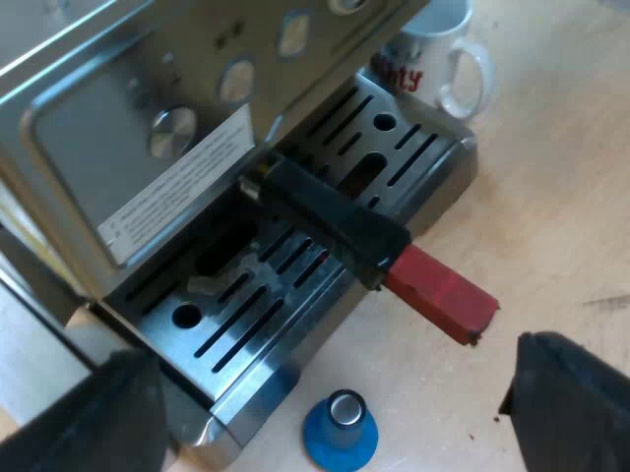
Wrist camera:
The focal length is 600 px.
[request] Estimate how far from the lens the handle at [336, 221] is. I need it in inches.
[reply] 10.6
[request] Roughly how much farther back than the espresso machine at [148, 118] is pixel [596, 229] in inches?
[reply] 12.4
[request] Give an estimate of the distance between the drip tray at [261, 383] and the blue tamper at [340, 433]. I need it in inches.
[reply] 2.3
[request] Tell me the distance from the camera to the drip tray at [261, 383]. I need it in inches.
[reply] 14.9
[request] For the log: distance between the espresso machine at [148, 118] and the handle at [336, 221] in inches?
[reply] 4.1
